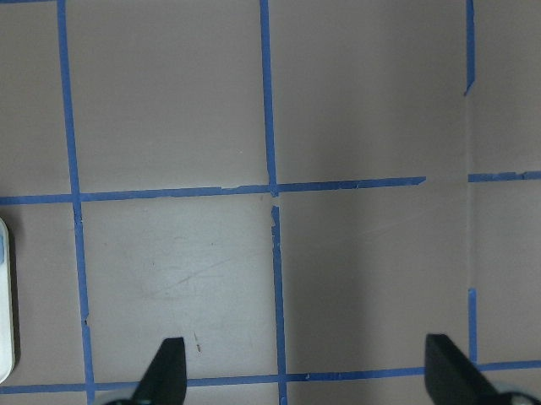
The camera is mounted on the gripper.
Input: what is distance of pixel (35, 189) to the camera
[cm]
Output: approx. 47.0 cm
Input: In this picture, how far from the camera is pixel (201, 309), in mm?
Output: approx. 482 mm
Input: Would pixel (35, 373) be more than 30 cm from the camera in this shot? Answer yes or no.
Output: yes
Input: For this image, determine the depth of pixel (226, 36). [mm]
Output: approx. 460 mm
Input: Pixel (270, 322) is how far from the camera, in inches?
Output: approx. 19.1 in
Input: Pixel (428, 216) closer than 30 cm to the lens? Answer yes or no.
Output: no
